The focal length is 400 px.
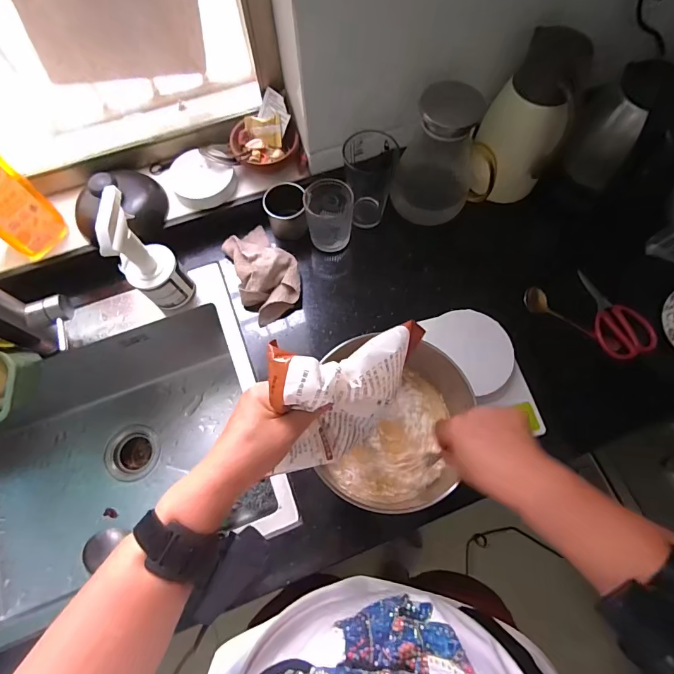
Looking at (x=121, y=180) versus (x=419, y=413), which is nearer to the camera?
(x=419, y=413)

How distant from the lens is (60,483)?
2.490 ft

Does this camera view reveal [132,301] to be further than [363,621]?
Yes

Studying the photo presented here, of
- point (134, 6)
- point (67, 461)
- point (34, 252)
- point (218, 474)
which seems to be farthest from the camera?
point (67, 461)

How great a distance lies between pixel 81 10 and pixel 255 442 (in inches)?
22.83

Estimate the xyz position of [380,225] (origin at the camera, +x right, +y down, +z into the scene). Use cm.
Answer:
(7.9, -20.1, 71.6)

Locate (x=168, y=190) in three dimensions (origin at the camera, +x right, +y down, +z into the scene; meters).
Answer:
(-0.290, -0.252, 0.683)

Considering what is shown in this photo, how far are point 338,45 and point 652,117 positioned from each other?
18.18 inches

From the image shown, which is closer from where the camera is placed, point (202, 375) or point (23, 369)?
point (23, 369)

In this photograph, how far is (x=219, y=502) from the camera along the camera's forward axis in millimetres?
310

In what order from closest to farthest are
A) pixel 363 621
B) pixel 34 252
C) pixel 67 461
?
pixel 363 621 → pixel 34 252 → pixel 67 461

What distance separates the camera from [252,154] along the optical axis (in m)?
0.661

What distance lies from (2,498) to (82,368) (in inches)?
12.75

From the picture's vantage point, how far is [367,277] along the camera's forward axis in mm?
684

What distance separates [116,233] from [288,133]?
0.326 meters

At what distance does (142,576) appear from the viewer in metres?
0.285

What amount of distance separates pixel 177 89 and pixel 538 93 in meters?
0.675

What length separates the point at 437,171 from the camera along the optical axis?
2.148 feet

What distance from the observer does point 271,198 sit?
70.5 cm

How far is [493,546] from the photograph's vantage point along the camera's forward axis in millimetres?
834

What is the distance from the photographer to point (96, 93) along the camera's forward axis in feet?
2.533

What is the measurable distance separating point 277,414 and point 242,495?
18.06 inches

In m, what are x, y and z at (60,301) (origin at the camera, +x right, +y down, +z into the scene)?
(-0.403, -0.051, 0.578)
